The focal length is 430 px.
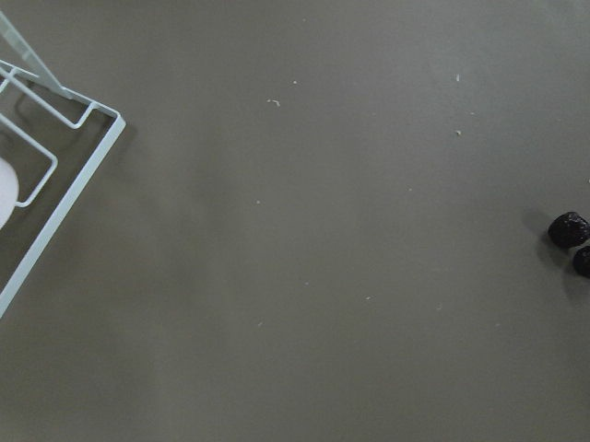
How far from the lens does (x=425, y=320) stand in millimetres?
321

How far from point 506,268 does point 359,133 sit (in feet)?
0.523

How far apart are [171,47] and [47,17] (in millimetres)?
116

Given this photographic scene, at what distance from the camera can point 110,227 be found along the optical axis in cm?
33.1

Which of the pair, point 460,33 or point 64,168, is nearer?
point 64,168

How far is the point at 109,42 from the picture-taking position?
37.8 cm

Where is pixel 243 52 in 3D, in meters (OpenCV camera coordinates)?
(-0.046, -0.153, 0.382)

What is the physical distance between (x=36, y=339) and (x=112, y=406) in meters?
0.074

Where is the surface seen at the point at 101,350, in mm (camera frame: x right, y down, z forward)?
(-138, 91, 305)

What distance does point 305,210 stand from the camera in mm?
342

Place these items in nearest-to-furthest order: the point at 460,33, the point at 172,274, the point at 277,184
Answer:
the point at 172,274 → the point at 277,184 → the point at 460,33

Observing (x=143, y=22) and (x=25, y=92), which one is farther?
(x=143, y=22)

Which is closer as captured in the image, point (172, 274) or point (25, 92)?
point (172, 274)

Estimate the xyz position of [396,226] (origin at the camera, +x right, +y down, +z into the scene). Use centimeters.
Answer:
(8.1, 0.2, 34.2)

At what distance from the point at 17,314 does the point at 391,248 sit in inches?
11.08

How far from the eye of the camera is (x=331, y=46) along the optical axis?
387 millimetres

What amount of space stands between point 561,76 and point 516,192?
12.9 cm

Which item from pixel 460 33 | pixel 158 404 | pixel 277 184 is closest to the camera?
pixel 158 404

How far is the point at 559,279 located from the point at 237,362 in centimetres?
25.6

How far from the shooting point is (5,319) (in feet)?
1.012

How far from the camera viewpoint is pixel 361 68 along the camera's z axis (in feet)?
1.253

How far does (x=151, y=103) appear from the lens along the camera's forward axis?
363mm

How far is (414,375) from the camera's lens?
1.017 feet
